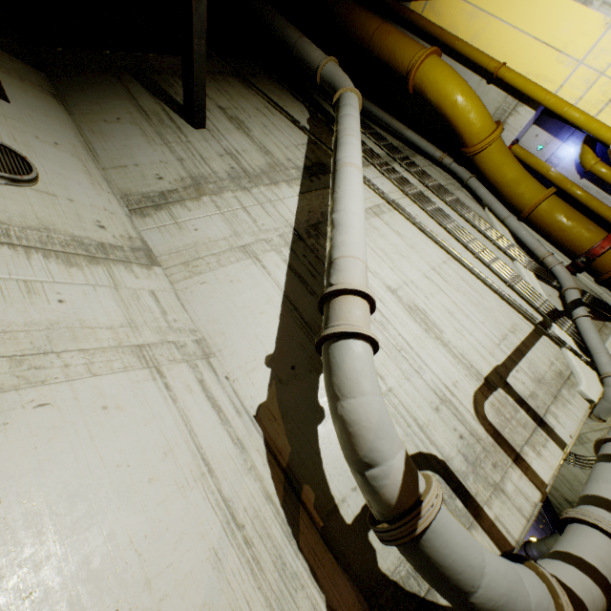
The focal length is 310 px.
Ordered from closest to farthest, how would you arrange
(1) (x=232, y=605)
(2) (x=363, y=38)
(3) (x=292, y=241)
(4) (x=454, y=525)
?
(1) (x=232, y=605) → (4) (x=454, y=525) → (3) (x=292, y=241) → (2) (x=363, y=38)

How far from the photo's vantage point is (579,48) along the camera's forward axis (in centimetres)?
604

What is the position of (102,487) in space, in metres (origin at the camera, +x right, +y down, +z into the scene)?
(-1.36, 1.22, 2.05)

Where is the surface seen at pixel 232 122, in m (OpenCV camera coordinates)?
(-1.68, -4.21, 7.04)

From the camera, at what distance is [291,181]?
20.7ft

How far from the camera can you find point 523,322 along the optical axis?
5719 mm

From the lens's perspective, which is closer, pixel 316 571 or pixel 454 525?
pixel 454 525

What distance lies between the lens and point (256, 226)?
17.3 feet

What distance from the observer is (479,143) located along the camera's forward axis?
7160mm

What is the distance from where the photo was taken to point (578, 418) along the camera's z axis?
15.5ft

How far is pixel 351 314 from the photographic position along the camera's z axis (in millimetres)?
3047

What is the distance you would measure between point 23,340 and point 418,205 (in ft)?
23.9

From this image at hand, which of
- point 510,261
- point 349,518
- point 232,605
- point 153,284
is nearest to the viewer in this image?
point 232,605

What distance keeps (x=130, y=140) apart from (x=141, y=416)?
5399mm

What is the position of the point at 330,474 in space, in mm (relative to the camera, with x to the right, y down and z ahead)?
(276, 1847, 3330)

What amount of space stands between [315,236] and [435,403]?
10.9ft

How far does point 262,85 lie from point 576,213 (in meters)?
8.66

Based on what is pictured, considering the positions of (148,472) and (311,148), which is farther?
(311,148)

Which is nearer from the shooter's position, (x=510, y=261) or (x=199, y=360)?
(x=199, y=360)

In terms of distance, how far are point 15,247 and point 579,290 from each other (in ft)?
29.1

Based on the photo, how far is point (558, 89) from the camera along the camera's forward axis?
6.48 m

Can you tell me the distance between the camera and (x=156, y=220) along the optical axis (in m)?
4.75

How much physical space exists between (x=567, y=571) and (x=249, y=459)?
3122mm
